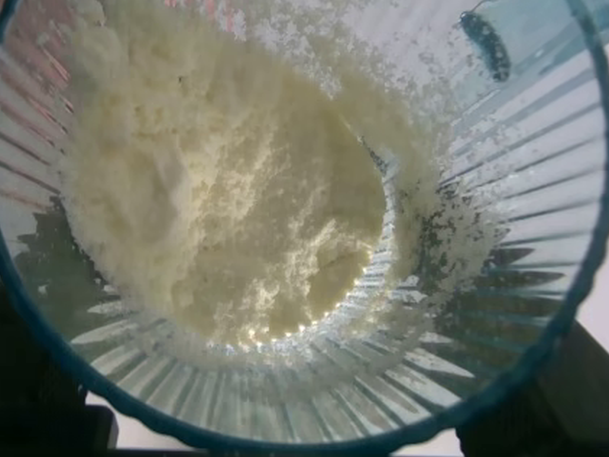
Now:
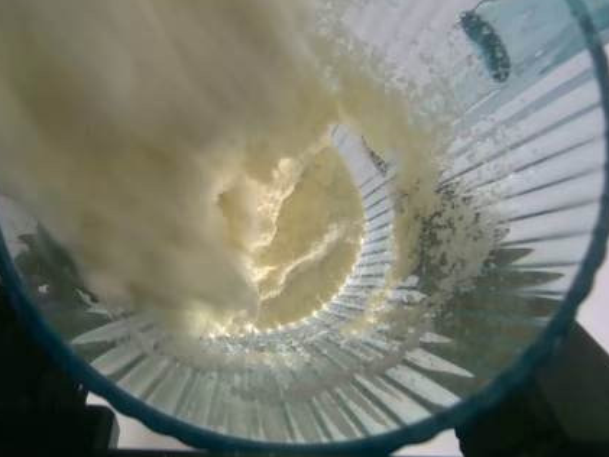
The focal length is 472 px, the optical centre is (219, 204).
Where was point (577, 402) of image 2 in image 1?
on the gripper
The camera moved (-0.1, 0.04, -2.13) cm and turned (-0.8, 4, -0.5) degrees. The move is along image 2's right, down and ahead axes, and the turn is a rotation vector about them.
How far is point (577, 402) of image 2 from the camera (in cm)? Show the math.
In image 1: it moves with the camera, so can't triangulate
Estimated depth: about 6.9 cm
